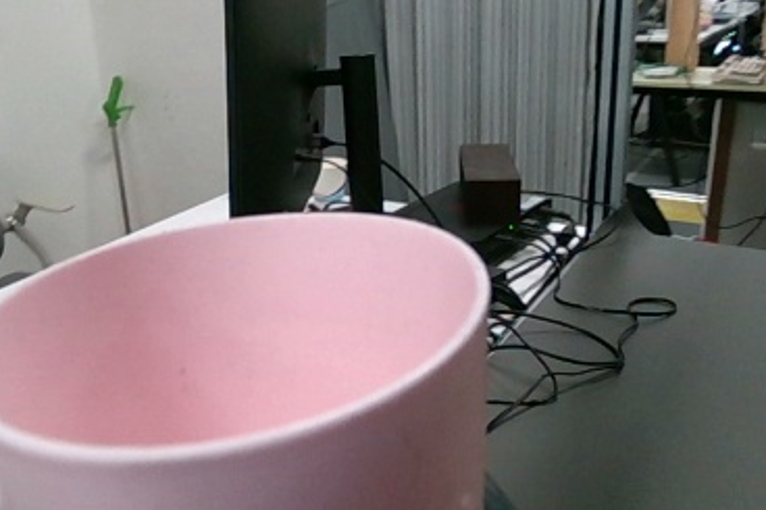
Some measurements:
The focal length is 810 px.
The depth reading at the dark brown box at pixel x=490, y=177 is 117.8 centimetres.
